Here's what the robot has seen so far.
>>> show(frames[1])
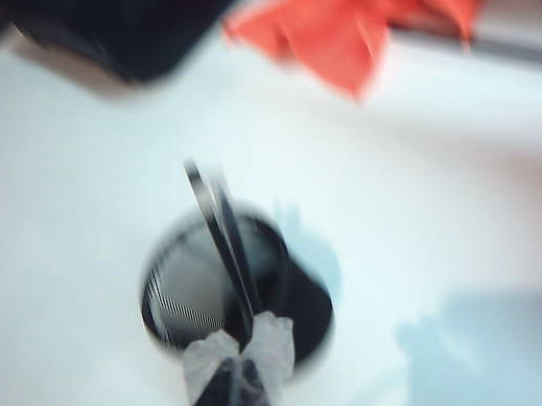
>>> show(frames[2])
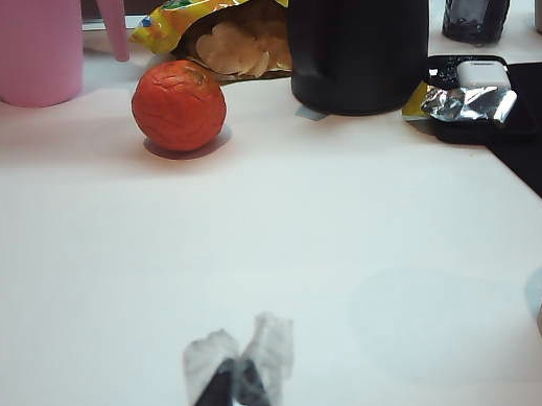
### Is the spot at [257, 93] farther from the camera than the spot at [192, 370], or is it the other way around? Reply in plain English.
Looking at the spot at [257, 93] and the spot at [192, 370], the one further back is the spot at [257, 93].

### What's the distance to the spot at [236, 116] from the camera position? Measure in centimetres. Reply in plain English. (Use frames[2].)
The photo places the spot at [236, 116] at a depth of 44.8 centimeters.

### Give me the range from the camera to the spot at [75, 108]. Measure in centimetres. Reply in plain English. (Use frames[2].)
The estimated depth of the spot at [75, 108] from the camera is 47.3 centimeters.

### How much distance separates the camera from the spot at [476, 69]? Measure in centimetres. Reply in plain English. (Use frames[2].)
Relative to the camera, the spot at [476, 69] sits at a depth of 42.6 centimeters.

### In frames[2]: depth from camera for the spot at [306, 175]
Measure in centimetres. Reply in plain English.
The photo places the spot at [306, 175] at a depth of 36.6 centimeters.

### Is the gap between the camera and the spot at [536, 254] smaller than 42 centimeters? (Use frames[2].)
Yes

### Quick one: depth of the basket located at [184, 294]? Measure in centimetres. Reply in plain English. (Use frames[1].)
The basket located at [184, 294] has a depth from the camera of 27.7 centimeters.

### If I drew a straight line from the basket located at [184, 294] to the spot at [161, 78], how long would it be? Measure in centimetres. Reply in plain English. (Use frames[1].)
The actual distance between the basket located at [184, 294] and the spot at [161, 78] is close to 31.7 centimeters.

